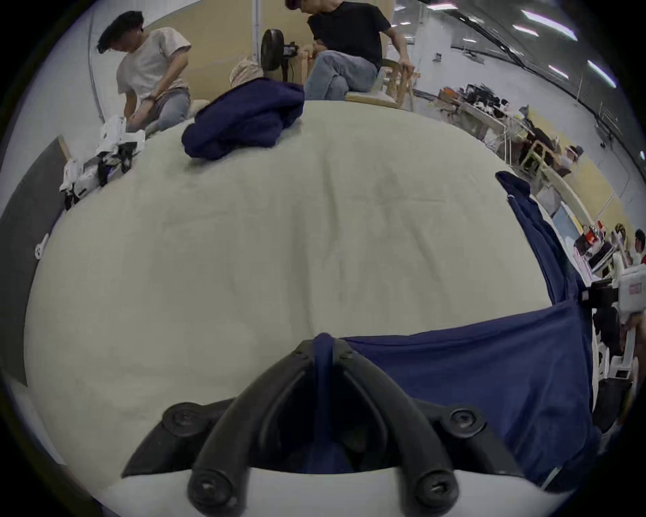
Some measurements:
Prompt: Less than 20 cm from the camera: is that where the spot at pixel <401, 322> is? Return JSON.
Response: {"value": true}

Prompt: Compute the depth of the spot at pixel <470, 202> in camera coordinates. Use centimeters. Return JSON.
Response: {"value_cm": 23.7}

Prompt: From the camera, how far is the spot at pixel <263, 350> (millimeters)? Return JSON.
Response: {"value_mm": 126}

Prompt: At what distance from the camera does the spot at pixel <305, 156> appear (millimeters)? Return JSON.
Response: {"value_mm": 266}

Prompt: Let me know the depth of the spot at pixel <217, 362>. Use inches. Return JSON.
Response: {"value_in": 4.6}

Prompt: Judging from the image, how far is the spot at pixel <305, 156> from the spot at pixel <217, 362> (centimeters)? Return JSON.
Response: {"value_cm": 28.4}

